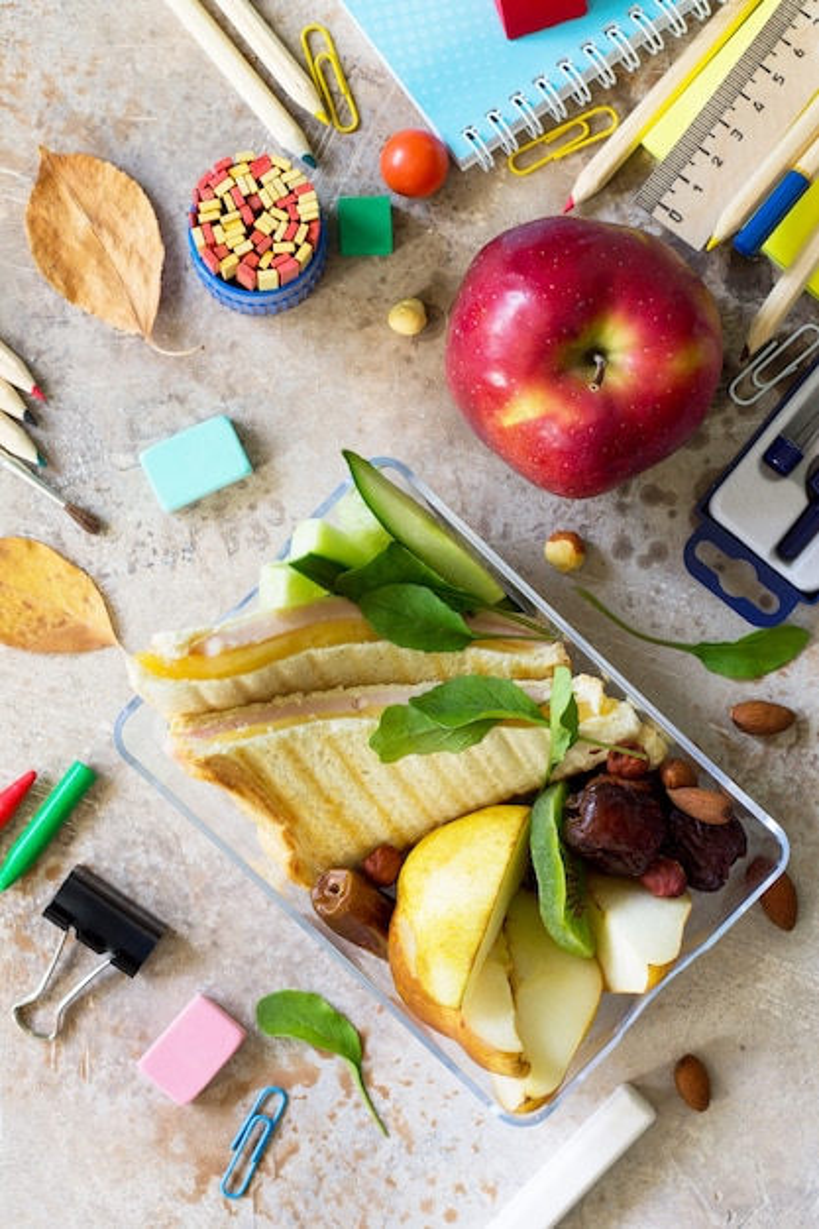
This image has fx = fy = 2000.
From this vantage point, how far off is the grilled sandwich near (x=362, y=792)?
60 cm
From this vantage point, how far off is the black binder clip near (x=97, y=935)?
65 cm
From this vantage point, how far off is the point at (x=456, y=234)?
65 cm
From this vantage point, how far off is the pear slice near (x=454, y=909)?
57 cm
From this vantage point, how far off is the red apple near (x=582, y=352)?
58 cm
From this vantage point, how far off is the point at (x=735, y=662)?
62 cm
